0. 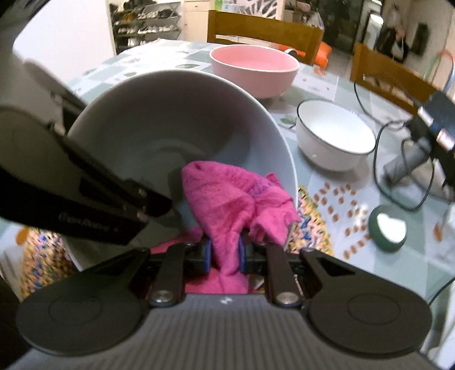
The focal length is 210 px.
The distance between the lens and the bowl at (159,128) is 5.5 in.
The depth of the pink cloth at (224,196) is 4.9 in.
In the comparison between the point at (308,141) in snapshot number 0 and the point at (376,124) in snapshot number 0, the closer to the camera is the point at (308,141) in snapshot number 0.
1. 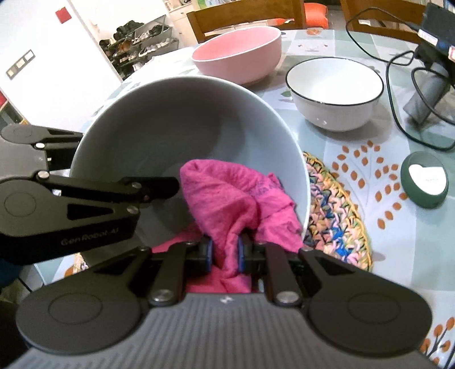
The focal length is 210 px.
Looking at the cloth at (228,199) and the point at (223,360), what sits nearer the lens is the point at (223,360).
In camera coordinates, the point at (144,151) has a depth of 6.3 in.
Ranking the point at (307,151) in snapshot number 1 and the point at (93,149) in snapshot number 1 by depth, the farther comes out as the point at (307,151) in snapshot number 1.
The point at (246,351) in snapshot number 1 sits 1.4 in from the camera.
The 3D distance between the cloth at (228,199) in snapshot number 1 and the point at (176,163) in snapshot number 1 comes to 3.0 in.
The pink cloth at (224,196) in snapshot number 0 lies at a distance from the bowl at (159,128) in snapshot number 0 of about 2.6 in.
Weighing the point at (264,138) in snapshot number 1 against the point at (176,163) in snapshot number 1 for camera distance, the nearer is the point at (264,138) in snapshot number 1.
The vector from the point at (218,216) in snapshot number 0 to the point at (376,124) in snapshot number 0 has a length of 16.8 in.
